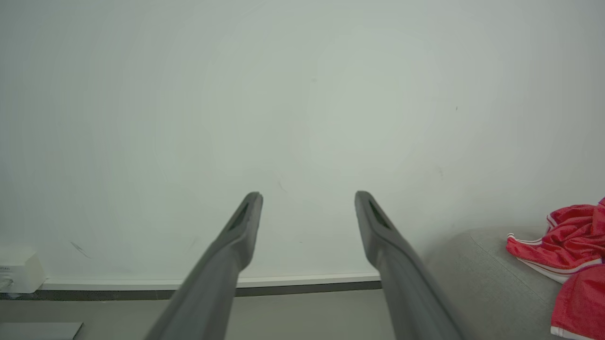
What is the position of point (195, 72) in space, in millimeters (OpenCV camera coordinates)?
(-204, -202, 436)

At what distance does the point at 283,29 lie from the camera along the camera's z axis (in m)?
0.43

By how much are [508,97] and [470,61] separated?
0.16 m

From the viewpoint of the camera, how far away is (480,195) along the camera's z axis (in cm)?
69.1

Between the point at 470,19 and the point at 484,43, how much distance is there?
0.07 m

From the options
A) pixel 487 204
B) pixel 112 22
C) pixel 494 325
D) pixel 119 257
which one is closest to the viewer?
pixel 112 22

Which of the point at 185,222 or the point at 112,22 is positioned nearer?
the point at 112,22

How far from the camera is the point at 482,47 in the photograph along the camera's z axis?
50.6cm

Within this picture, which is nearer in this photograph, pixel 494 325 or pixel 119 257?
pixel 494 325

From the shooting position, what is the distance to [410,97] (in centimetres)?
52.7

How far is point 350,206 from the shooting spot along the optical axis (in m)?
0.62

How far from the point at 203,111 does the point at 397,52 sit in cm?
42.2

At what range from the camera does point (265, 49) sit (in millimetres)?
440

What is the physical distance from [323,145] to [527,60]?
545 millimetres

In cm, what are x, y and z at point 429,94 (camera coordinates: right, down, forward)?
(29.5, -19.7, 53.1)

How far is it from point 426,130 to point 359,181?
0.674 ft

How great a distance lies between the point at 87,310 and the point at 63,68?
59.1cm

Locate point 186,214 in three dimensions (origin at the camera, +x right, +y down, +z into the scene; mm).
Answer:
(-279, 86, 552)

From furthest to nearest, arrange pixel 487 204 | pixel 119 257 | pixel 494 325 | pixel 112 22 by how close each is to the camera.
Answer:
pixel 487 204
pixel 119 257
pixel 494 325
pixel 112 22

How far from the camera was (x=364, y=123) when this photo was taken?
534 mm

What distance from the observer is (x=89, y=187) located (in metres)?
0.49

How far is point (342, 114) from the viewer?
517 mm

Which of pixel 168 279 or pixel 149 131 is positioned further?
pixel 168 279
